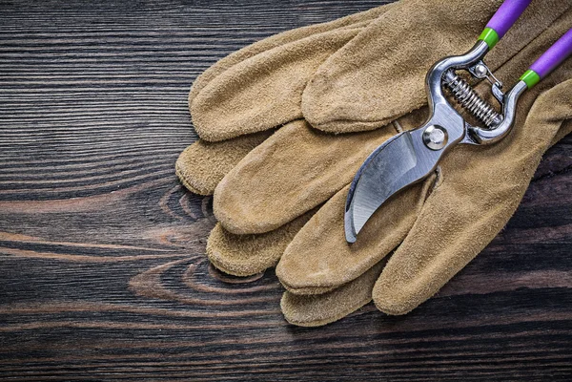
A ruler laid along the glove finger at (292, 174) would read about four inches.
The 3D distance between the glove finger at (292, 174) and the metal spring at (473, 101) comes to three inches.
